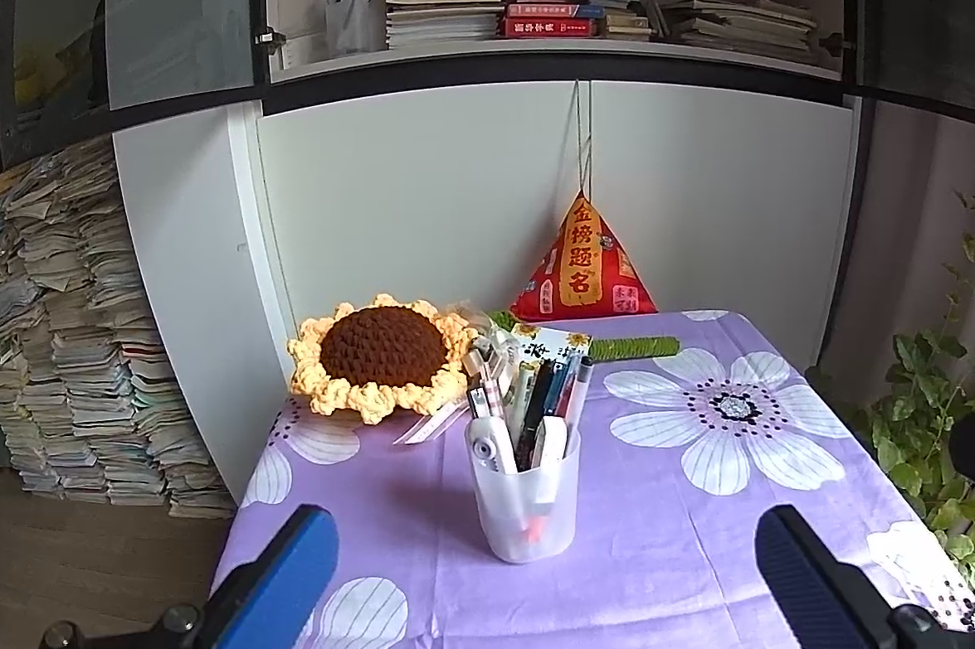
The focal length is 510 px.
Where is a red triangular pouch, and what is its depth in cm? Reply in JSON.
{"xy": [584, 264], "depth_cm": 70.7}
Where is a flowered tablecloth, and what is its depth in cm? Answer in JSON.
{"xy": [634, 637], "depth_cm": 29.2}
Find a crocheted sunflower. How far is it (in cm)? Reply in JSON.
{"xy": [381, 355], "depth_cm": 46.9}
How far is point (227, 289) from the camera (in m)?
0.690
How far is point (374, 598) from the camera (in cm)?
31.4
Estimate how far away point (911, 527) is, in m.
0.343
